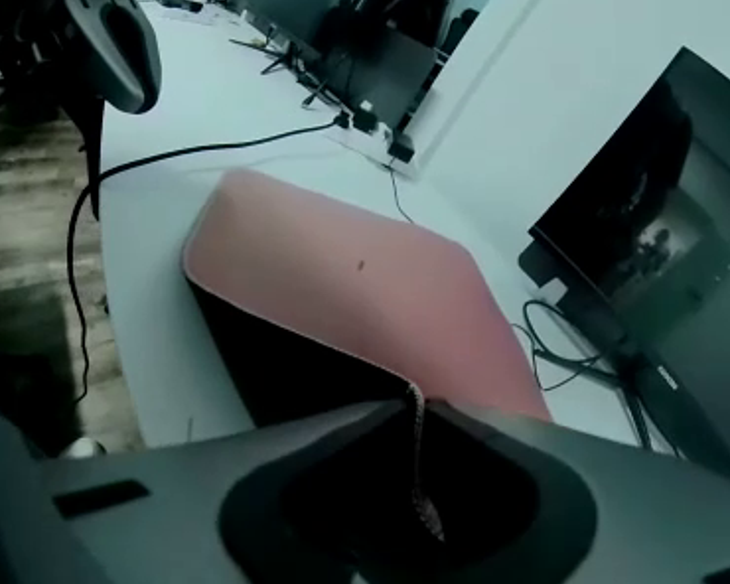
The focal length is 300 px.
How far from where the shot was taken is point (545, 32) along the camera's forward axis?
43.7 cm

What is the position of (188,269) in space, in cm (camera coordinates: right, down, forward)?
(-15.2, -1.6, 24.5)

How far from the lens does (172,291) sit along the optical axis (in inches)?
8.99

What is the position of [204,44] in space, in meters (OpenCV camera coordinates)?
(-0.497, -0.681, 0.657)

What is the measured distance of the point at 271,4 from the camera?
694 mm

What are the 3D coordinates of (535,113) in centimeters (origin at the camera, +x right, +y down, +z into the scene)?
(36.7, -39.4, 51.5)

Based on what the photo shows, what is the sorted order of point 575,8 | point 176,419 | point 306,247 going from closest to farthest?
point 176,419
point 306,247
point 575,8

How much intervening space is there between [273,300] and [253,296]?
1.7cm

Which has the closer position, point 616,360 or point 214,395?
point 214,395

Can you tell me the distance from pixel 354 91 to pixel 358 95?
2.2cm

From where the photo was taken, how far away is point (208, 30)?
0.775 meters

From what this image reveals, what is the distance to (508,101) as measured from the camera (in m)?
0.549

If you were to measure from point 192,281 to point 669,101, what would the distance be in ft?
1.940

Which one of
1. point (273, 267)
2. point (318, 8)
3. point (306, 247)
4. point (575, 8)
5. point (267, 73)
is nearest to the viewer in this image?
point (273, 267)

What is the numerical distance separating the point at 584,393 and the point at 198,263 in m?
0.526

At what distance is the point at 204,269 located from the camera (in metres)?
0.253

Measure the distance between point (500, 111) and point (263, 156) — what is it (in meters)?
0.536

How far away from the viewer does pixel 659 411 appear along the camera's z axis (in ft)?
1.234

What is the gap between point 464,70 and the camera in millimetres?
579

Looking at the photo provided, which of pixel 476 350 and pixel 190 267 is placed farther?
pixel 476 350

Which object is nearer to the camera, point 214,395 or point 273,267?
point 214,395

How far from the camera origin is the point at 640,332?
0.319m

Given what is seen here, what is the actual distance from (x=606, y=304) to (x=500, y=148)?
438 millimetres
